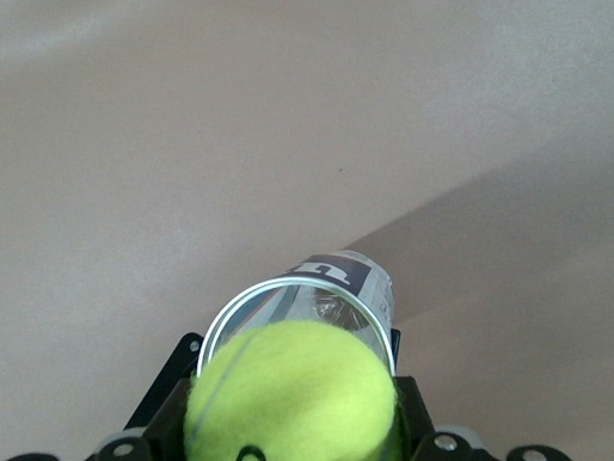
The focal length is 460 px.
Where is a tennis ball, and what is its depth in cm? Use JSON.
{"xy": [292, 431], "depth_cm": 11.2}
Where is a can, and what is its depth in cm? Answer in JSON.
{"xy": [339, 288], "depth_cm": 16.5}
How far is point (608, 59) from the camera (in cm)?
32.7
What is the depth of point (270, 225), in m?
0.376
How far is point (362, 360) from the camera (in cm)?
13.0
